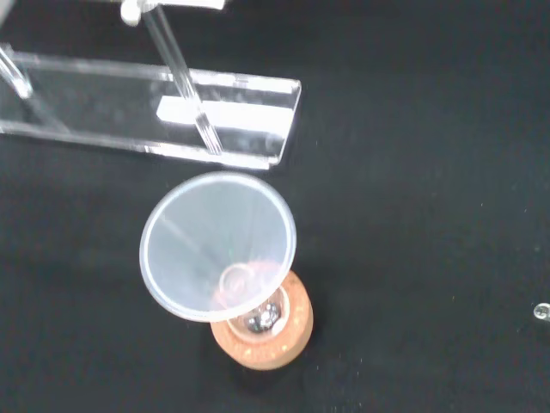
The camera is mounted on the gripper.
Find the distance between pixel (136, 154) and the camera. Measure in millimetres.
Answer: 530 mm
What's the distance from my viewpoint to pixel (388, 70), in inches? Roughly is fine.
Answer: 21 in
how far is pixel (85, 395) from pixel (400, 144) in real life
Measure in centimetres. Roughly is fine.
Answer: 34 cm
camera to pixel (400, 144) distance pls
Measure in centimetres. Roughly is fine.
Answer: 48 cm
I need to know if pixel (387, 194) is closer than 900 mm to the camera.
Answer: yes
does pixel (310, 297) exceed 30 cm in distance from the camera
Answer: yes
